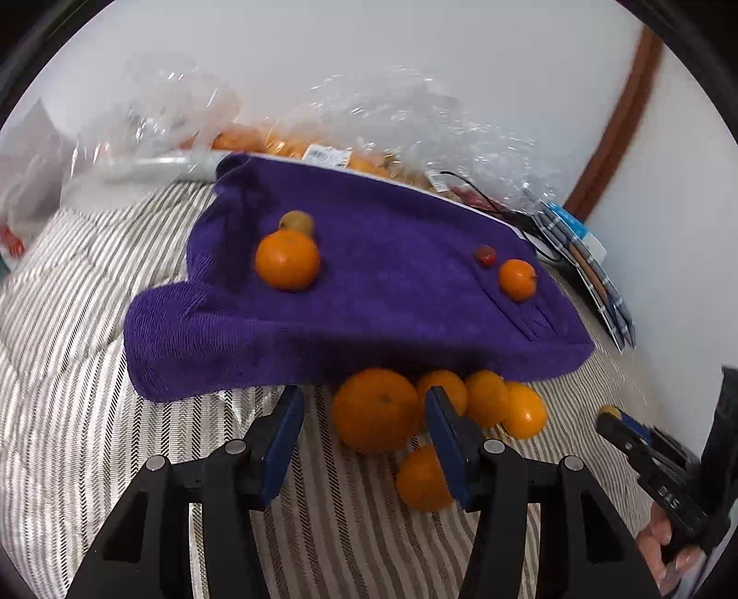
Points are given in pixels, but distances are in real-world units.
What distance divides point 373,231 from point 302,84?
0.906 ft

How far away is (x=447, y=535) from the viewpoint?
0.11 metres

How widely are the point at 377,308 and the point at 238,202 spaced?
0.12 meters

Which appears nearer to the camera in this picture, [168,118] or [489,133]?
[168,118]

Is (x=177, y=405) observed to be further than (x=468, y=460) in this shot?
Yes

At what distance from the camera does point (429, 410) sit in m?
0.11

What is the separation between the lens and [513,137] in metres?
0.42

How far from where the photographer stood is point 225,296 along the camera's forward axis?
0.12 m

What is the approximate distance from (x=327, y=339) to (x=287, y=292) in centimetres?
6.7

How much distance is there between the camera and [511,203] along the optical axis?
0.36 meters

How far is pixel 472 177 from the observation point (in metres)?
0.37

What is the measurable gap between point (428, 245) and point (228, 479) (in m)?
0.27

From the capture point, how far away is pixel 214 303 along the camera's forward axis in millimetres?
112

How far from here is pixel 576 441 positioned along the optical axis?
0.17m

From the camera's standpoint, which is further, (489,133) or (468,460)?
(489,133)

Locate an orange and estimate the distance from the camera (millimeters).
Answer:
(376,409), 115 millimeters

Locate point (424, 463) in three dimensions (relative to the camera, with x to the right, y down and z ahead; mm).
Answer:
(26, 62, 110)

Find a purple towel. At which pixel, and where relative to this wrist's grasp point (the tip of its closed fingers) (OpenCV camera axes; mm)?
(392, 295), offset (21, -52, 75)

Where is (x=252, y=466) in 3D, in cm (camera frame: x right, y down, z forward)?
(-3.2, 4.3, 6.9)
